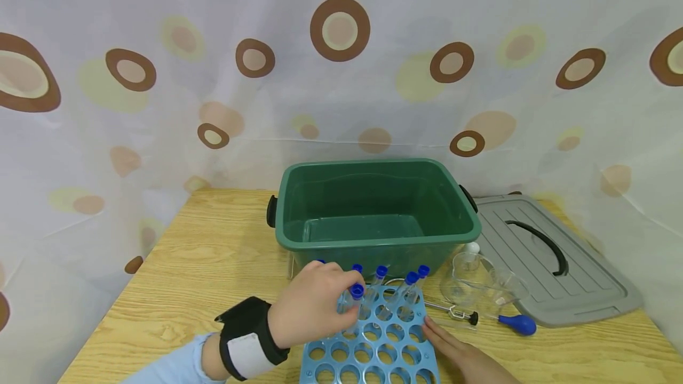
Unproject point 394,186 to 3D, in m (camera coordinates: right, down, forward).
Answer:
(0.136, -0.016, 0.605)

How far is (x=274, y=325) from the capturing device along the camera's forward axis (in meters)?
0.262

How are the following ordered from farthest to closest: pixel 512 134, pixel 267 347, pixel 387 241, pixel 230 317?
pixel 512 134, pixel 387 241, pixel 230 317, pixel 267 347

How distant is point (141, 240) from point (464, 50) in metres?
0.788

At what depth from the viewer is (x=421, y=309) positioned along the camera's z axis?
44.3 cm

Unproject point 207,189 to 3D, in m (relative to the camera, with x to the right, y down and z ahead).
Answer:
(-0.362, -0.011, 0.749)

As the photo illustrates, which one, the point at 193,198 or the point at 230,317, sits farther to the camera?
the point at 193,198

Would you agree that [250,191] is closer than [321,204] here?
No

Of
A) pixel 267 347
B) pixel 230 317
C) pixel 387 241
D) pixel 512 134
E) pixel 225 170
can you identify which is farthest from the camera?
pixel 225 170

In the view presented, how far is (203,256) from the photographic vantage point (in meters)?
0.589

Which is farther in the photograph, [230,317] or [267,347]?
[230,317]

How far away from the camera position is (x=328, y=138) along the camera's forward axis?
0.608 metres

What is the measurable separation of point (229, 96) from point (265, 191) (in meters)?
0.301

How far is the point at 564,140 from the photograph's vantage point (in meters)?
0.581

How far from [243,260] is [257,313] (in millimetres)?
333

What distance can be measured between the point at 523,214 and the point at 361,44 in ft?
1.906

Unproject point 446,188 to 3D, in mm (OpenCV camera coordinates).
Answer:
(218, -9, 518)

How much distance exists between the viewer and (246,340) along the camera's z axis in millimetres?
252

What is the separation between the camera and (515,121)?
0.546 meters

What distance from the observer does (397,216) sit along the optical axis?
0.665 m

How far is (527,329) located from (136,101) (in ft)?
2.661

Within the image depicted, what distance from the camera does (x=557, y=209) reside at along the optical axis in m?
0.670

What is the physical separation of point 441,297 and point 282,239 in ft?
1.082
